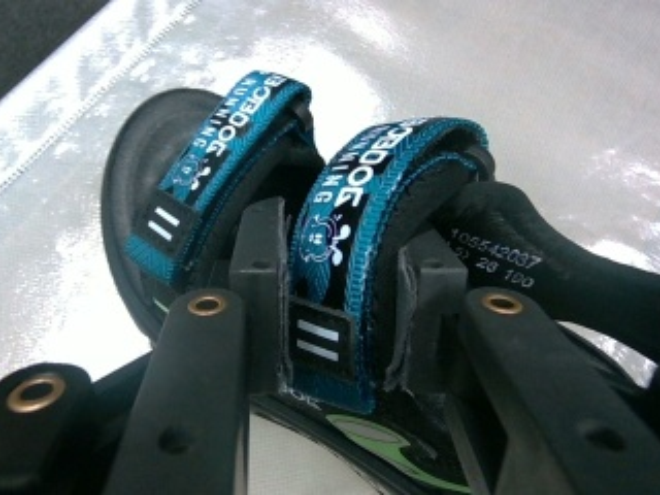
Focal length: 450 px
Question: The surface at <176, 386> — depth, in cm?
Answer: 6 centimetres or so.

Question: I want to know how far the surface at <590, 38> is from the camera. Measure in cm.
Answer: Around 20 centimetres.

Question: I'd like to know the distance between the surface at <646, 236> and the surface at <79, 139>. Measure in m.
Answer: Approximately 0.22 metres.

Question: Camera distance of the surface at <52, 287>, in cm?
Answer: Estimated at 16 centimetres.

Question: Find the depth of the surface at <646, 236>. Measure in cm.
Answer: That's 17 centimetres.

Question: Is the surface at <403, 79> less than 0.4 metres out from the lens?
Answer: Yes.

